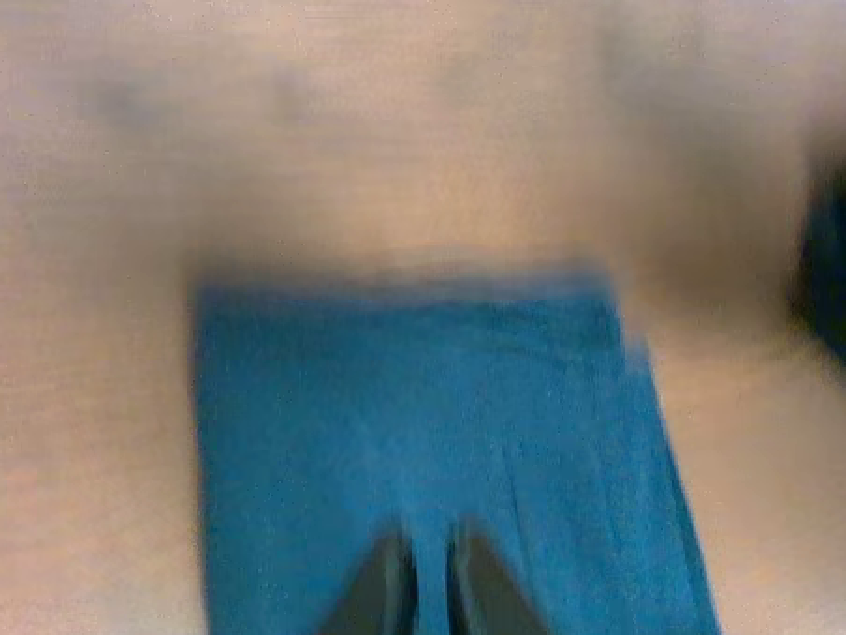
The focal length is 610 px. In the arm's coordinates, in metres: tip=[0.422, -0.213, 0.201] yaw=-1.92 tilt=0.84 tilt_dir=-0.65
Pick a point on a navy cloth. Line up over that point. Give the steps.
Navy cloth: at (408, 411)
Going straight down, the gripper lands at: (285, 551)
Gap right in the picture ≈ 0.059 m
Gap up in the picture ≈ 0.072 m
Picture right, in the arm's axes = (cos(yaw), sin(yaw)) = (cos(-1.92), sin(-1.92)) = (-0.342, -0.940)
Picture up, in the arm's axes = (-sin(yaw), cos(yaw)) = (0.940, -0.342)
Move = gap right × picture right + gap up × picture up = 0.059 × (-0.342, -0.940) + 0.072 × (0.940, -0.342) = (0.048, -0.080) m
New position = tip + move = (0.422, -0.213) + (0.048, -0.080) = (0.470, -0.293) m
Length of the move = √(0.048² + (-0.080)²) = 0.093 m
Lined up already (within 0.02 m)? 0.093 ≥ 0.02, so no
